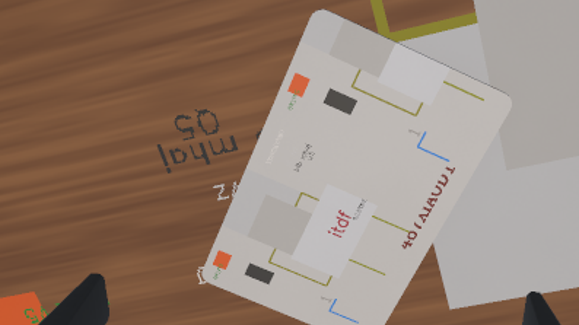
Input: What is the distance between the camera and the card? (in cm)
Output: 15.4 cm
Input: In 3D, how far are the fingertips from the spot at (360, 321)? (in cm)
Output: 6.0 cm
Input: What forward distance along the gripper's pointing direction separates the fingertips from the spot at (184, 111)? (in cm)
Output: 4.7 cm
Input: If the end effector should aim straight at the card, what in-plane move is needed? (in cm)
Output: right by 0.5 cm; up by 0.5 cm
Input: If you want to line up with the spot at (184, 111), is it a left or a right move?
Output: left
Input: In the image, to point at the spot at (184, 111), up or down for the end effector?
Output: up
